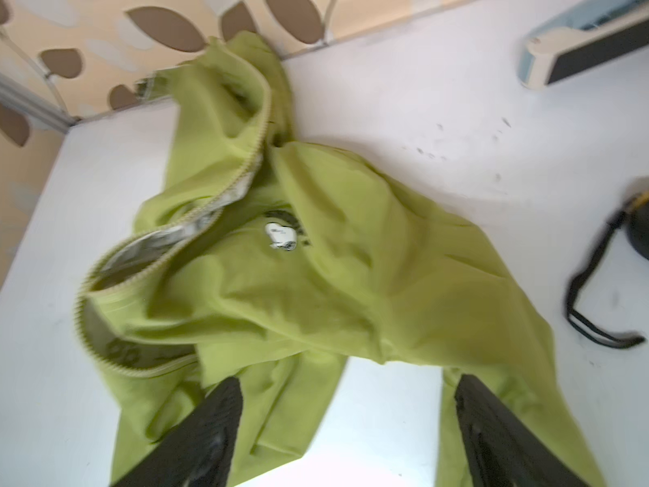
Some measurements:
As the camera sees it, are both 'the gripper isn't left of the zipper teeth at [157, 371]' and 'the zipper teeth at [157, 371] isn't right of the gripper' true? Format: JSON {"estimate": "yes"}
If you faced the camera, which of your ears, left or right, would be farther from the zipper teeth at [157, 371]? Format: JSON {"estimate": "left"}
